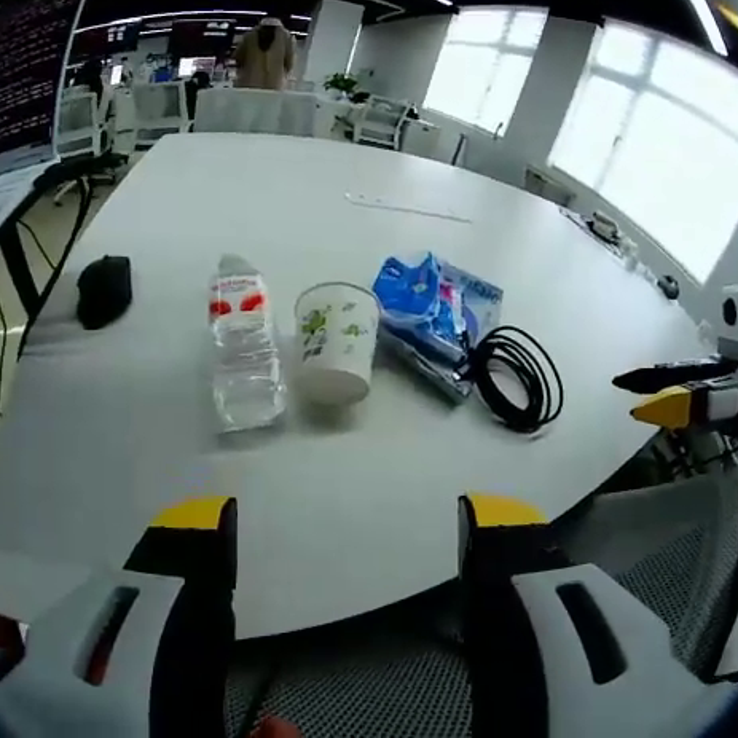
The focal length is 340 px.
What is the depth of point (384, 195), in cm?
64.9
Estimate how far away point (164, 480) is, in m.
0.19
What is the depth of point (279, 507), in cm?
19.8
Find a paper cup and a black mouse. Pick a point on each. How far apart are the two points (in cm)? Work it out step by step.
Paper cup: at (335, 311), depth ≈ 24.6 cm
Black mouse: at (105, 279), depth ≈ 26.1 cm
Gap across the image ≈ 22.9 cm
Depth gap = 26.1 - 24.6 = 1.5 cm
Distance = √(gap across the image² + depth gap²) = √(22.9² + 1.5²) = 22.9 cm
